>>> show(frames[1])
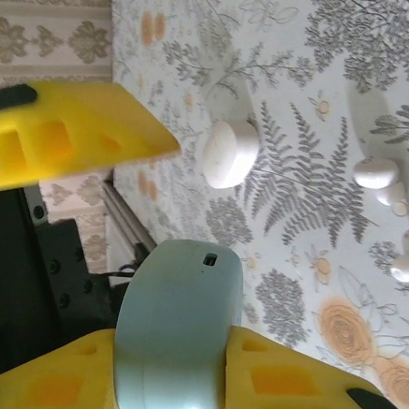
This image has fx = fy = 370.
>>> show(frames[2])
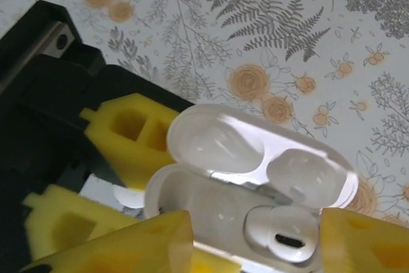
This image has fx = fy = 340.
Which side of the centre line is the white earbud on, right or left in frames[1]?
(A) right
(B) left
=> A
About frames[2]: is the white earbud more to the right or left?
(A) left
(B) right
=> B
